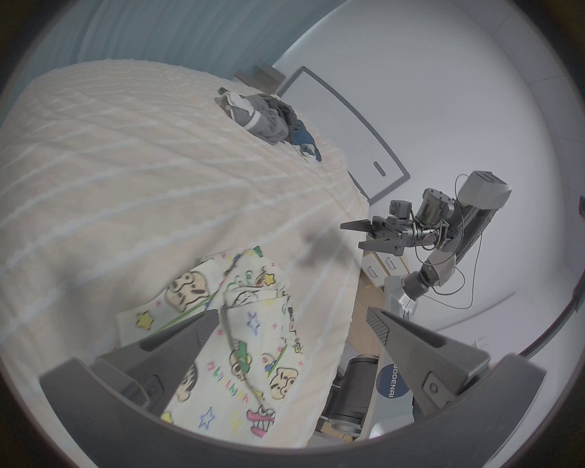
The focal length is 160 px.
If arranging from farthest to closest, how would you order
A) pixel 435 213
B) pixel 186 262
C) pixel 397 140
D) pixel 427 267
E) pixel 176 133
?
1. pixel 397 140
2. pixel 427 267
3. pixel 176 133
4. pixel 435 213
5. pixel 186 262

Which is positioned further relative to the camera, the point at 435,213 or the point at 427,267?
the point at 427,267

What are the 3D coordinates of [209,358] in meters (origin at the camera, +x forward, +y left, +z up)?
(0.126, 0.086, -0.130)

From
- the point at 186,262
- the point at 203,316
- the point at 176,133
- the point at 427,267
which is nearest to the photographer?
the point at 203,316

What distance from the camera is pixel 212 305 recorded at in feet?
0.512

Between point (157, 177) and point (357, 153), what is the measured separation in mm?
1497

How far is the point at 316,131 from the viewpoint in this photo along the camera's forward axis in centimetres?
108.8

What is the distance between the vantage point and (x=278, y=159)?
557 millimetres

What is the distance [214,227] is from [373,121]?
1565mm

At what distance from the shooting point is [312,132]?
1013mm

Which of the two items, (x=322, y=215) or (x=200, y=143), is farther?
(x=322, y=215)

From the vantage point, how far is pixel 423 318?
63.32 inches

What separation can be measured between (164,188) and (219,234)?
13.0cm

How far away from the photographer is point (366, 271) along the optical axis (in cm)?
138.5

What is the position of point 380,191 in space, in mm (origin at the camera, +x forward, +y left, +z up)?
(1324, -829, 396)

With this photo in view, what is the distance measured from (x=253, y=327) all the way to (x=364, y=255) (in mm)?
1369

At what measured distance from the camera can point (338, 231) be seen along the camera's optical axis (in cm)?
59.0

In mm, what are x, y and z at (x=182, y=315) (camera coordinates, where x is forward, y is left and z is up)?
(134, 115, -86)

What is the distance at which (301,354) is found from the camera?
0.211 m

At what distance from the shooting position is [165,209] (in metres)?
0.211

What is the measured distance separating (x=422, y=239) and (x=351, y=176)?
4.209ft

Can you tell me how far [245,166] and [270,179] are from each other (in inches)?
3.31

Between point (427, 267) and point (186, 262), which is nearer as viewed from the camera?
point (186, 262)
